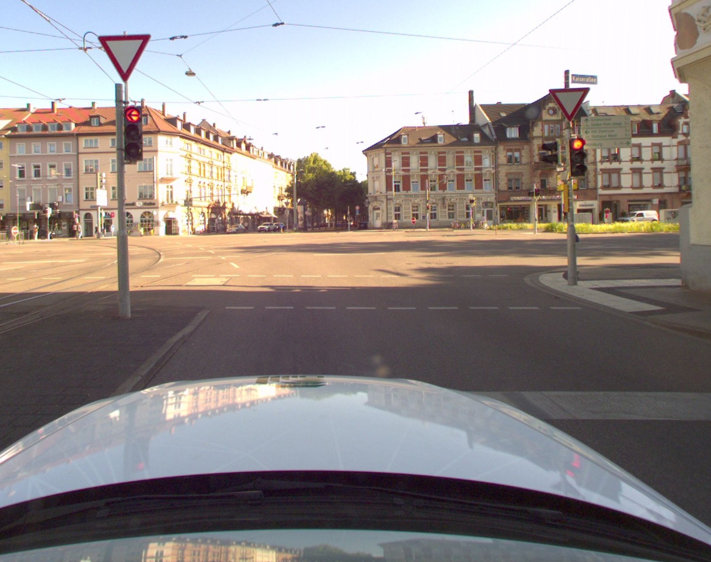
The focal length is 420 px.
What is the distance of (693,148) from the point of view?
8.38m

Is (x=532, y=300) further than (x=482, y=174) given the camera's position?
No

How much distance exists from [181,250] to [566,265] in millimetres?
15846

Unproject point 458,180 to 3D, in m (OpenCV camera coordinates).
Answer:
(13.80, -13.82, 59.23)

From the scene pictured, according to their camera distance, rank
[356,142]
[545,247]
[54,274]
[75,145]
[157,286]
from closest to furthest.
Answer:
[157,286] → [54,274] → [545,247] → [356,142] → [75,145]

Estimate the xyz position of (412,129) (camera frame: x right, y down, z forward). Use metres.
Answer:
(8.25, -22.05, 61.17)

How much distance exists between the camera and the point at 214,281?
9.36 metres

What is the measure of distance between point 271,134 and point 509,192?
48.7 m

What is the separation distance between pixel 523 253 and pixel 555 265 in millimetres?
3822

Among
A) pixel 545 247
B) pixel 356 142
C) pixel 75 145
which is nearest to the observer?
pixel 545 247

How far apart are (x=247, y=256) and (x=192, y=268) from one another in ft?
13.3

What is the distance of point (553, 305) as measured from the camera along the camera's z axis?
26.1 feet

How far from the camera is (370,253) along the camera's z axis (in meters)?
17.0

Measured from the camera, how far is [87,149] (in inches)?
1991

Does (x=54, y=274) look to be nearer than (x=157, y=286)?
No

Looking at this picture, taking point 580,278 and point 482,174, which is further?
point 482,174

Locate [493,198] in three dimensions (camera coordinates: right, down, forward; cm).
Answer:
(1839, -1137, 6026)

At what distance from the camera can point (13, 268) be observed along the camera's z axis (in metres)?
11.8

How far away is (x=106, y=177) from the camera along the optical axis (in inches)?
2027

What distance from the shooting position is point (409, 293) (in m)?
8.81

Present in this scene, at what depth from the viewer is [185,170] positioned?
56179 mm

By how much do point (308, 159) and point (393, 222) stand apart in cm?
2092

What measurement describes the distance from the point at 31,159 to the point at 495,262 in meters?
62.5
